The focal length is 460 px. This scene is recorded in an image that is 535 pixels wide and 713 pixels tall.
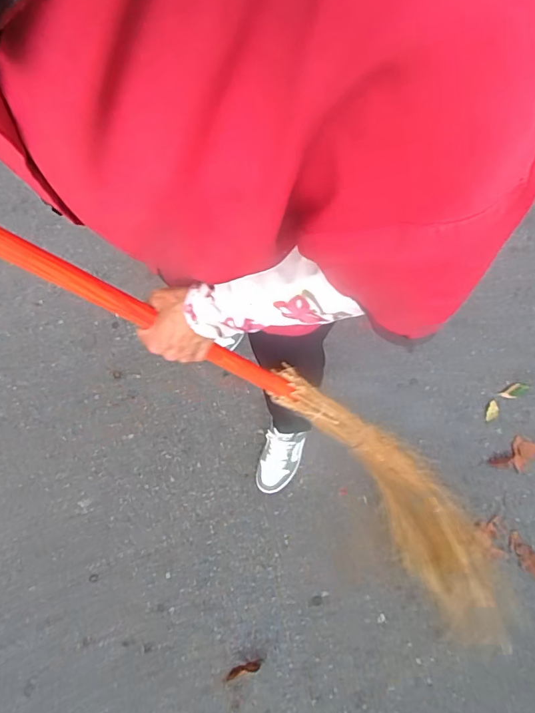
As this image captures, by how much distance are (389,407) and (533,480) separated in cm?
39.5

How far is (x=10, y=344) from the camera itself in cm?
119.0

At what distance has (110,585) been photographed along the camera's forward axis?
1083mm

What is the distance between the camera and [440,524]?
0.992 metres

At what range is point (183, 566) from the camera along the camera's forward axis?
43.33 inches

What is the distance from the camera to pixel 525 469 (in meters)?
1.167

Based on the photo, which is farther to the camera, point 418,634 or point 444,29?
point 418,634

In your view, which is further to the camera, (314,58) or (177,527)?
(177,527)

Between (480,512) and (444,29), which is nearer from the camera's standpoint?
(444,29)

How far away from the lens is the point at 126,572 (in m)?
1.087

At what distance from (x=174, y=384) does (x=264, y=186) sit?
3.425 ft

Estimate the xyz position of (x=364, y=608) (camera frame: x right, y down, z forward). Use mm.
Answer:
(227, 588, 1099)

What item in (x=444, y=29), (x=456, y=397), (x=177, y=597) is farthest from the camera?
(x=456, y=397)

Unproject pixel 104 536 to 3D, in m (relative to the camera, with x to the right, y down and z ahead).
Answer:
(-0.389, 0.428, 1.103)

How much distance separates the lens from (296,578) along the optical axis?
110.2cm

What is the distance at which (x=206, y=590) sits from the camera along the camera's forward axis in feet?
3.594

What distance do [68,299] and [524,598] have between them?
1341mm

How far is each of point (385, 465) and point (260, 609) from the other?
489 millimetres

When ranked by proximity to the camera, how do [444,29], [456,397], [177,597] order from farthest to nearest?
[456,397], [177,597], [444,29]

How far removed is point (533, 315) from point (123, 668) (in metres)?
1.334

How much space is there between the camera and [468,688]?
1.065 m

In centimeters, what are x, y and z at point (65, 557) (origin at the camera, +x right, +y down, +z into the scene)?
(-47.8, 47.4, 109.7)

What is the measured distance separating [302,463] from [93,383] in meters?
0.568
